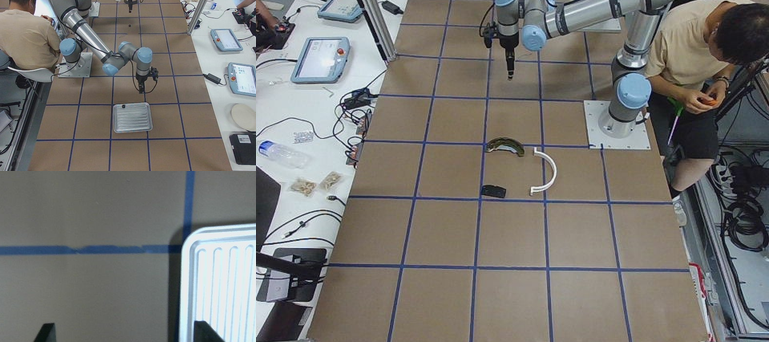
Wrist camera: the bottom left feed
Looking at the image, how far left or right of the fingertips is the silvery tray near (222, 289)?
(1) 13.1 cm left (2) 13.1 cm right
(2) 13.1 cm right
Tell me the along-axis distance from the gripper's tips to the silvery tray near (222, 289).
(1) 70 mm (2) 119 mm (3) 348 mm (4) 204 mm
(2) 119 mm
